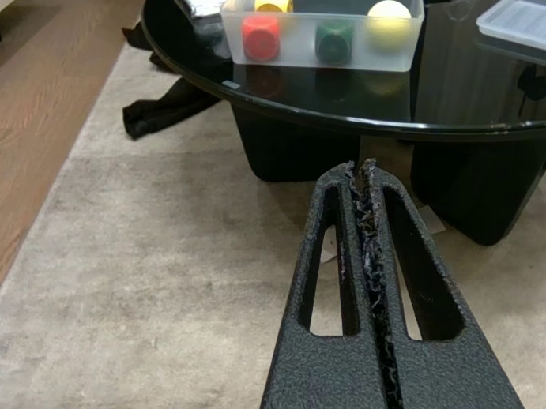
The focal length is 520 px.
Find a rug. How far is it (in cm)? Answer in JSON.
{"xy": [118, 358], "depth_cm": 82.8}
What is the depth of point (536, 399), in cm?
76.9
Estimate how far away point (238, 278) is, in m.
0.951
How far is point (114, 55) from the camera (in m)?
1.676
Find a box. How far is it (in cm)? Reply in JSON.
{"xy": [325, 35], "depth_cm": 65.7}
